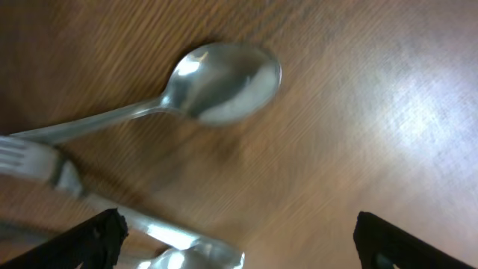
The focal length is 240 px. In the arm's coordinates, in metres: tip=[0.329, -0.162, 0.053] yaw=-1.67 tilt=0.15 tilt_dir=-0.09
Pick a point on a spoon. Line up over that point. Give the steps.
Spoon: at (225, 79)
Spot straight below the gripper: (237, 161)
Error right in the picture ≈ -0.007 m
Error up in the picture ≈ 0.052 m
Picture right, in the arm's axes = (cos(yaw), sin(yaw)) = (cos(-1.67), sin(-1.67)) = (-0.099, -0.995)
Picture up, in the arm's axes = (-sin(yaw), cos(yaw)) = (0.995, -0.099)
Move = error right × picture right + error up × picture up = -0.007 × (-0.099, -0.995) + 0.052 × (0.995, -0.099) = (0.052, 0.002) m
Goal = tip + move = (0.329, -0.162) + (0.052, 0.002) = (0.381, -0.160) m
Distance to move = √(0.052² + 0.002²) = 0.052 m
Lined up before moving (within 0.02 m)? 0.052 ≥ 0.02, so no
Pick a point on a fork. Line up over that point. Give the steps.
Fork: at (32, 161)
Spot straight below the gripper: (237, 161)
Error right in the picture ≈ -0.132 m
Error up in the picture ≈ 0.000 m
Picture right, in the arm's axes = (cos(yaw), sin(yaw)) = (cos(-1.67), sin(-1.67)) = (-0.099, -0.995)
Picture up, in the arm's axes = (-sin(yaw), cos(yaw)) = (0.995, -0.099)
Move = error right × picture right + error up × picture up = -0.132 × (-0.099, -0.995) + 0.000 × (0.995, -0.099) = (0.013, 0.131) m
Goal = tip + move = (0.329, -0.162) + (0.013, 0.131) = (0.342, -0.031) m
Distance to move = √(0.013² + 0.131²) = 0.132 m
Lined up before moving (within 0.02 m)? 0.132 ≥ 0.02, so no
